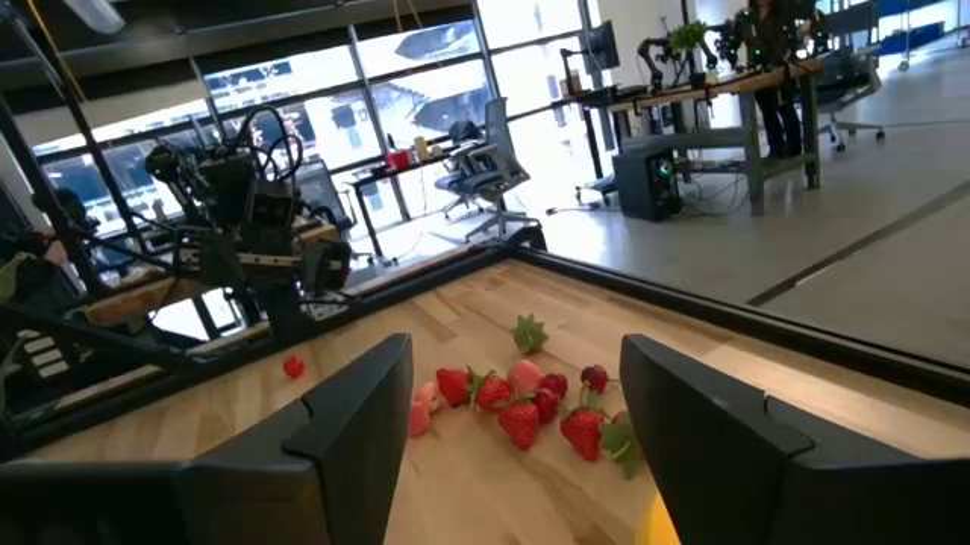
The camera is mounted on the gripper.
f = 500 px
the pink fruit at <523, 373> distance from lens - 17 inches
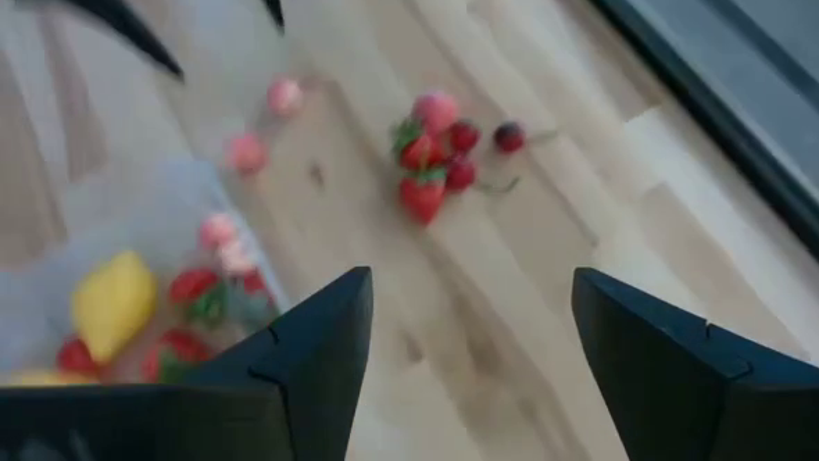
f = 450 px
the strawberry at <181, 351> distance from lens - 10 inches
